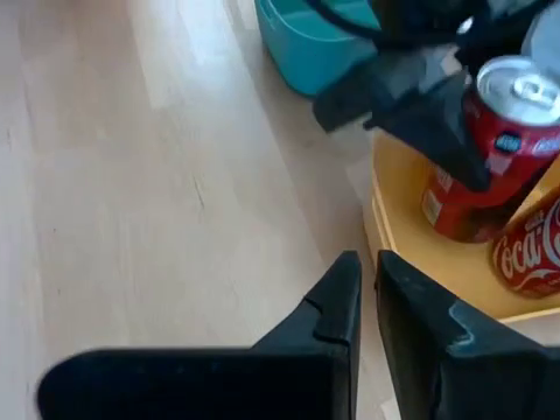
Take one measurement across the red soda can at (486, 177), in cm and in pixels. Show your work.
Physical size ~ 12.5 cm
Edge pixels: (456, 239), (541, 69)
Size in pixels = sqrt((541 - 456)**2 + (239 - 69)**2) = 190 px
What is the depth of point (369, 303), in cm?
28.5
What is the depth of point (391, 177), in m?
0.30
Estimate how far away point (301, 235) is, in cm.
30.0
